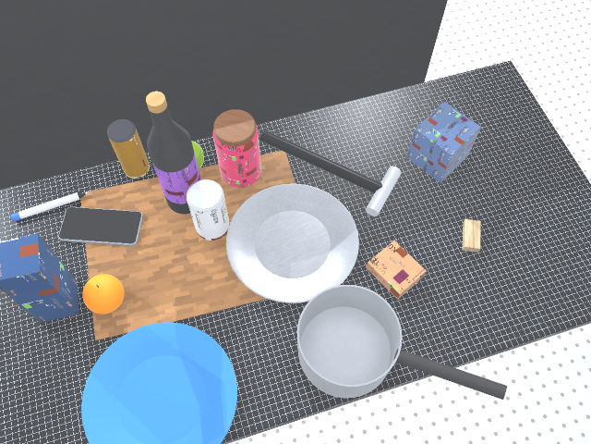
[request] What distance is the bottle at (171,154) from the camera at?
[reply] 100.6 cm
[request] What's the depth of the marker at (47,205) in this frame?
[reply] 116.9 cm
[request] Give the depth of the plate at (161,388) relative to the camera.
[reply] 101.5 cm
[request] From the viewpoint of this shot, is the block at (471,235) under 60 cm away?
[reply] no
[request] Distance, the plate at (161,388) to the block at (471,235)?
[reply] 63.2 cm
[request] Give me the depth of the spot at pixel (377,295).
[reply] 100.0 cm
